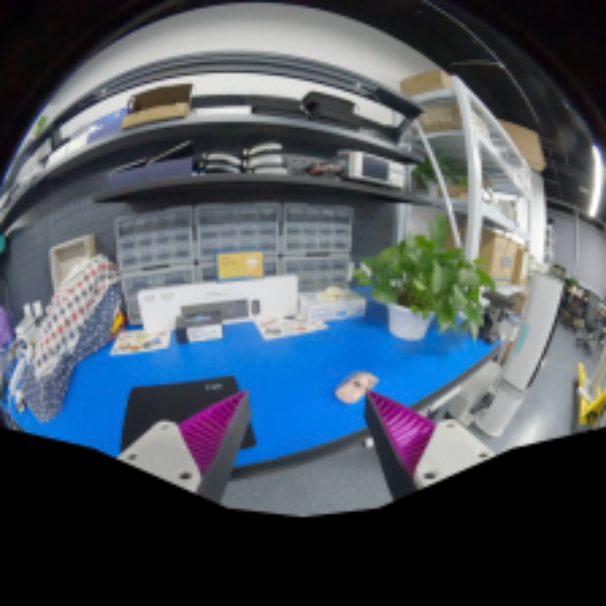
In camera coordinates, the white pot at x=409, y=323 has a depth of 649mm.
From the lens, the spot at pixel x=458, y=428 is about 82mm away.
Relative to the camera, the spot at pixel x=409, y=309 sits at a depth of 610mm.
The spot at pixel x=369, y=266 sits 737mm from the camera.
